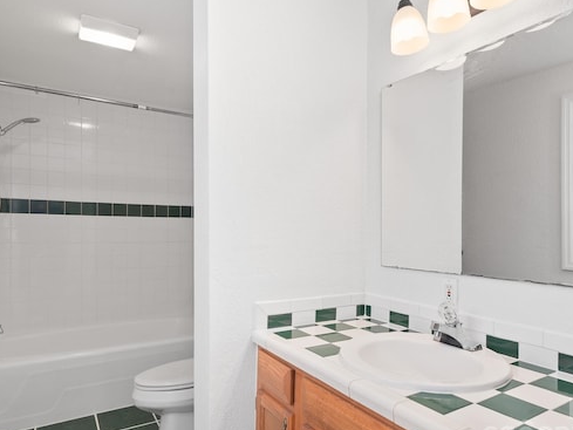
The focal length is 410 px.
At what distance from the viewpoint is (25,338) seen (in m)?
3.22

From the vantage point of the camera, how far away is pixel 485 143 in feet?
4.51

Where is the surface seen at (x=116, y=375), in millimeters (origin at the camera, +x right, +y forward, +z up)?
(-1139, 2854, -1084)

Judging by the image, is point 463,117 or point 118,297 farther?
point 118,297

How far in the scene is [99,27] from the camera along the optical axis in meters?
2.16

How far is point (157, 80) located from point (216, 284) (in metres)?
2.02

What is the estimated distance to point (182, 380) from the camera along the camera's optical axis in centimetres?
224

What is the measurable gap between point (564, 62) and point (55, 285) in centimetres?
357

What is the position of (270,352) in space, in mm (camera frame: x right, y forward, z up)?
(-56, 1476, -492)

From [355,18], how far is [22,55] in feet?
6.82

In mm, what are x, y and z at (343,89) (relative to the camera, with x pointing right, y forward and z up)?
(263, 1848, 568)

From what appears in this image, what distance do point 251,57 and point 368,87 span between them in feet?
1.90

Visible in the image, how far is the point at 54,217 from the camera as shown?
3.35 metres

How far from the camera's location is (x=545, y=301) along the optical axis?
1.15m

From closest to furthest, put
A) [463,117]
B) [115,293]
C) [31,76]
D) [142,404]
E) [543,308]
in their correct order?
[543,308]
[463,117]
[142,404]
[31,76]
[115,293]

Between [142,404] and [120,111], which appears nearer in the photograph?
[142,404]

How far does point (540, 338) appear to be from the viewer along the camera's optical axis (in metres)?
1.14

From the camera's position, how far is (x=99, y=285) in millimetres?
3513

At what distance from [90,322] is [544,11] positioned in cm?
362

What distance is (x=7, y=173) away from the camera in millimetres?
3187

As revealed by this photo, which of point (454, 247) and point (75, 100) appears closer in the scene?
point (454, 247)

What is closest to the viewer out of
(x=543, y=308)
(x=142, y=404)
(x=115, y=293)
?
(x=543, y=308)

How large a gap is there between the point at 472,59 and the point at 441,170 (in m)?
0.40
